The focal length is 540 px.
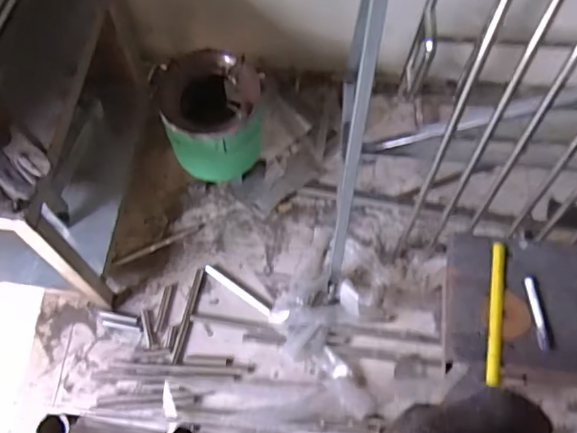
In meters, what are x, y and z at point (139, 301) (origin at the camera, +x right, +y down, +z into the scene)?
(-0.377, 0.214, 1.339)

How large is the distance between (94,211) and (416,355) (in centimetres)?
88.5

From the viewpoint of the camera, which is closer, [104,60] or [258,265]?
[104,60]

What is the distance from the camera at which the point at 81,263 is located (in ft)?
3.567

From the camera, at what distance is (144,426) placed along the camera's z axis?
121.3 cm

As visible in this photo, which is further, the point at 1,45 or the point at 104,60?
the point at 104,60

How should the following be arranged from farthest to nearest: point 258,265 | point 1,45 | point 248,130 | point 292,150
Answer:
point 292,150
point 258,265
point 248,130
point 1,45

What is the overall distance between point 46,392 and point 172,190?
59.4 centimetres

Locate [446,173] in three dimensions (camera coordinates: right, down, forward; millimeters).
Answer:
(411, -112, 1414)

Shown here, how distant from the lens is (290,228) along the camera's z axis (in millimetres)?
1437

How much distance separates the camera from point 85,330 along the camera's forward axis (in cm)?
132.3

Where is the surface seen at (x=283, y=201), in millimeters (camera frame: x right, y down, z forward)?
(-15, -41, 1468)

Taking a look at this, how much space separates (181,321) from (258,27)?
2.867 feet

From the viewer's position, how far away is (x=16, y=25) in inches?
40.87

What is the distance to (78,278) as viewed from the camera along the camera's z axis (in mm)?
1118

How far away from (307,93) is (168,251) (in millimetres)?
618

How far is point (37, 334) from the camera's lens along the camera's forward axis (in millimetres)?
1287

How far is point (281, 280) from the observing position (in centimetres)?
137.7

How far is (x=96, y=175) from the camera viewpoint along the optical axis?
1.319m

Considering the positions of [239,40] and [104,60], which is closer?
[104,60]

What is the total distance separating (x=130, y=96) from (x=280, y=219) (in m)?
0.513

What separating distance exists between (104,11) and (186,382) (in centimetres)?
86.3

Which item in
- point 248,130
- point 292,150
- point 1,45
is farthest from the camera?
point 292,150
